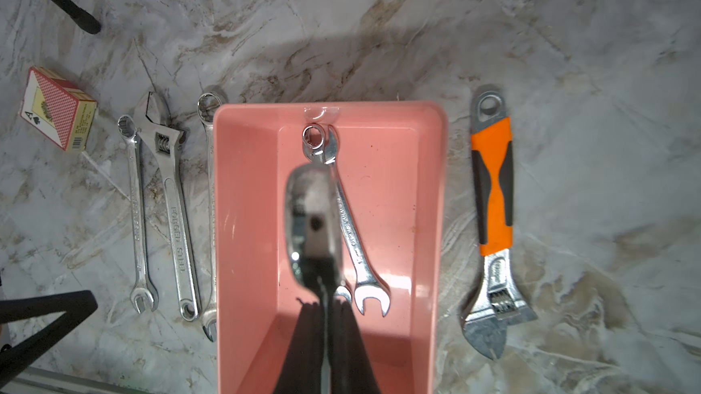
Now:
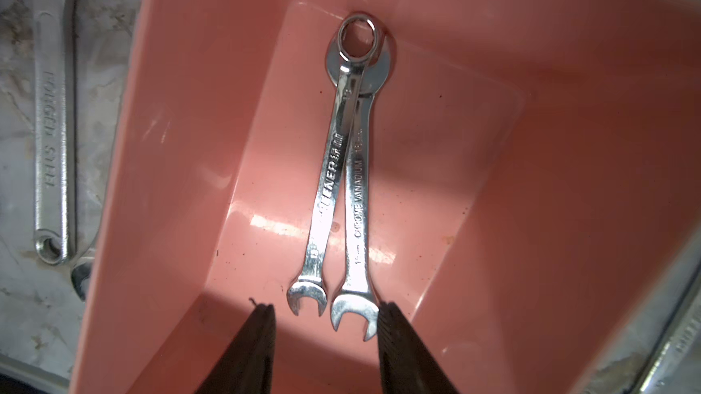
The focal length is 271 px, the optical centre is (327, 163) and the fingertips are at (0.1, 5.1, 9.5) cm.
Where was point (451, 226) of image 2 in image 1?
[409, 220]
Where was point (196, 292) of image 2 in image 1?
[273, 314]
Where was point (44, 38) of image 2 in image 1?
[168, 191]
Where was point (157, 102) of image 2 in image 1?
[228, 205]
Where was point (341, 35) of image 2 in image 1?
[306, 138]
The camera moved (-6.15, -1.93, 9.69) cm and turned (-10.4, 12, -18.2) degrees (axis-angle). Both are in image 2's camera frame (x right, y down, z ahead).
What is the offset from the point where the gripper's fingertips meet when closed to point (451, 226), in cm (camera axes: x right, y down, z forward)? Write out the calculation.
Same point in image 1: (409, 220)
Lens distortion: small
Corrected for the turn = (409, 220) rotated by (10.4, -12, 18.2) degrees = (337, 182)
Parallax in x = 337 - 451 = -114 px
Pixels from centre = 337 - 327 = 10 px
Depth = (focal length * move right - pixels from centre * move ahead) / parallax = (271 * (-6.15) - 10 * 9.69) / (-114) = (-1666.65 - 96.9) / (-114) = -1763.55 / (-114) = 15.5 cm
Right of the camera: about 7.1 cm
Down from the camera: about 3.4 cm
Offset = (right, down, depth) - fingertips = (7.1, 3.4, 15.5) - (0.1, 5.1, 9.5) = (7.0, -1.7, 6.0) cm
Between the fingers? no
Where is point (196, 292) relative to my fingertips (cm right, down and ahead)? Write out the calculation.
Same point in image 1: (273, 314)
Lens distortion: small, but non-square pixels can throw off triangulation
Estimated depth: about 17.3 cm
Right of the camera: about -8.3 cm
Down from the camera: about 7.7 cm
Offset = (right, down, depth) - fingertips = (-8.3, 7.7, 17.3) - (0.1, 5.1, 9.5) = (-8.4, 2.6, 7.8) cm
Between the fingers? no
